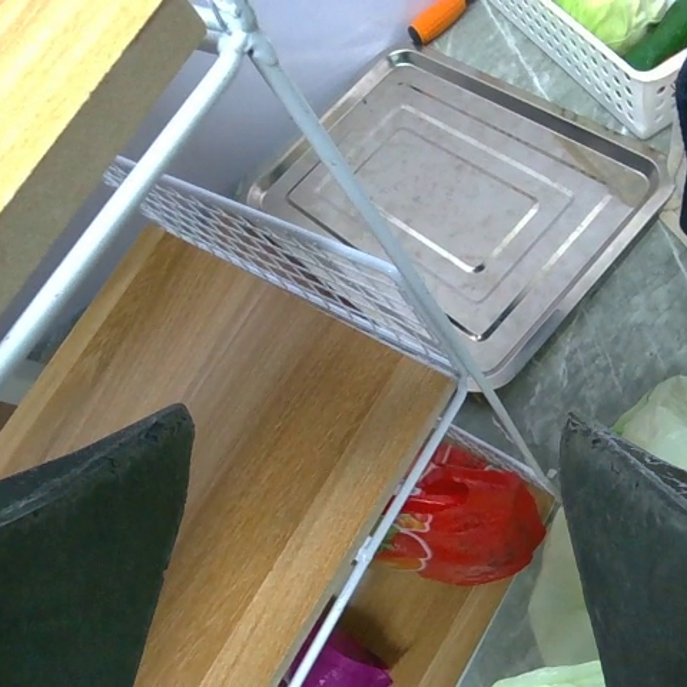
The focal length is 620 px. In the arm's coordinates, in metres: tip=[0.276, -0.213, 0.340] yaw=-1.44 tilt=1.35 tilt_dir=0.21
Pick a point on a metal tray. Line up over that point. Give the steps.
Metal tray: pixel (517, 196)
Going straight down, the gripper lands at: (532, 565)
Error right in the picture ≈ 0.010 m (as if seen from straight overhead; perspective puts the point's pixel left of the landing spot)
Error up in the picture ≈ 0.307 m
Picture right, in the arm's axes = (cos(yaw), sin(yaw)) = (cos(-1.44), sin(-1.44)) = (0.130, -0.991)
Picture up, in the arm's axes = (-sin(yaw), cos(yaw)) = (0.991, 0.130)
Move = error right · picture right + error up · picture up = 0.010 · (0.130, -0.991) + 0.307 · (0.991, 0.130) = (0.306, 0.030) m
Target = tip + move = (0.276, -0.213) + (0.306, 0.030) = (0.582, -0.183) m
Length of the move = √(0.306² + 0.030²) = 0.307 m
Lined up already (within 0.02 m)? 0.307 ≥ 0.02, so no
